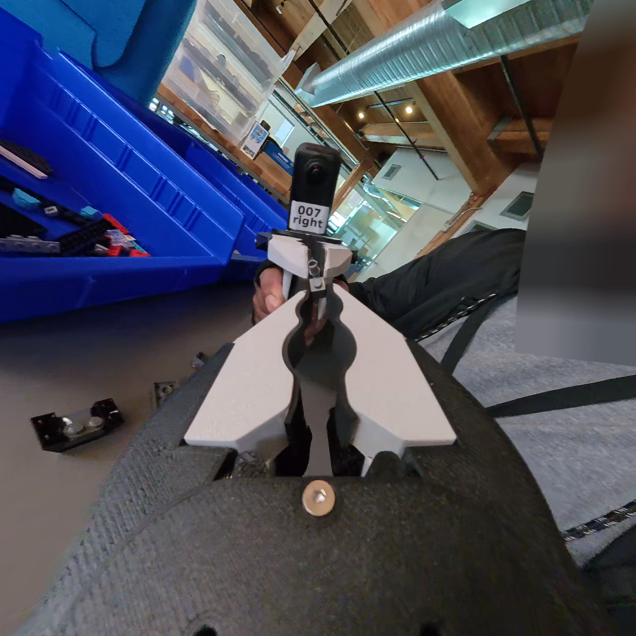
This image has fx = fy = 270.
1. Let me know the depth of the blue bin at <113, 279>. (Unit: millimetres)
From the look of it, the blue bin at <113, 279> is 163 mm from the camera.
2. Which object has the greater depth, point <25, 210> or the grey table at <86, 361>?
Ranking point <25, 210> and the grey table at <86, 361> by depth, the farther comes out as point <25, 210>.
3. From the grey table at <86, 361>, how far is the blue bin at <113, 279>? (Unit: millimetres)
The Euclidean distance from the grey table at <86, 361> to the blue bin at <113, 279> measures 52 mm.
